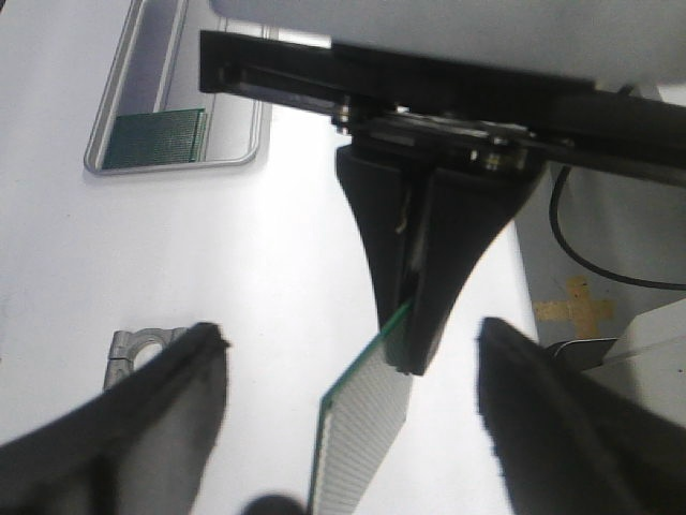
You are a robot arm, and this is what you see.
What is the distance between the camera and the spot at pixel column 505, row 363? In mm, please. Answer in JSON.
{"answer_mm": 102}
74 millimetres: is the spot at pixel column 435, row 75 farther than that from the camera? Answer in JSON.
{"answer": true}
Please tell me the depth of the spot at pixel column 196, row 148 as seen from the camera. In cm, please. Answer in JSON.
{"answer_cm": 42.8}
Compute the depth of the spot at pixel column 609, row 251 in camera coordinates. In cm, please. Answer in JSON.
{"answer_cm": 111.2}
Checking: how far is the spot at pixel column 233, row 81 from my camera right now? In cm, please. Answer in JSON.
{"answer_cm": 15.2}
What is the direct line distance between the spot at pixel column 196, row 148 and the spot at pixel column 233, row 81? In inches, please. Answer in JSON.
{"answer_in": 11.4}
